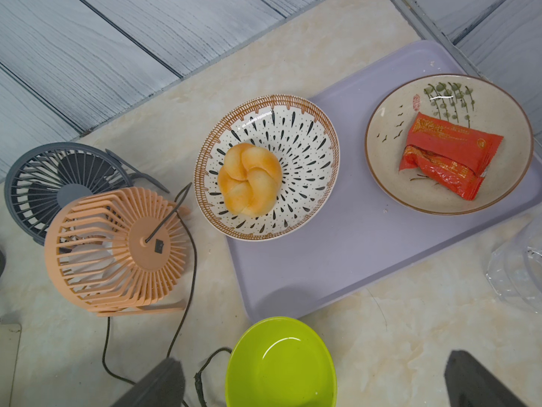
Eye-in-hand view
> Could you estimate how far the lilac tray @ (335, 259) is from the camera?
roughly 12 inches
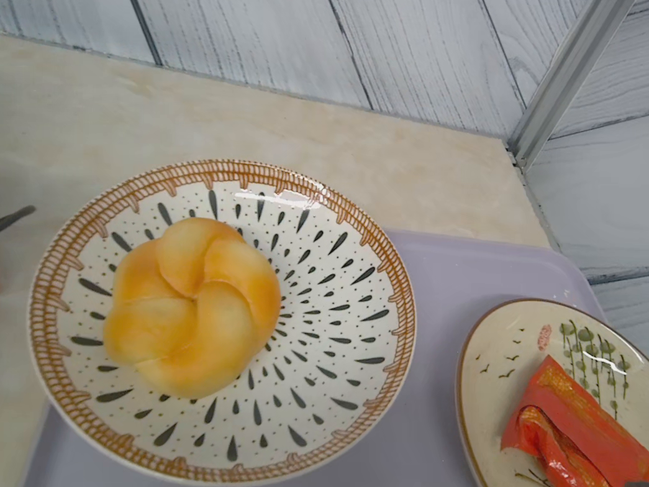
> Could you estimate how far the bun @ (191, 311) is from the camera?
roughly 9 inches
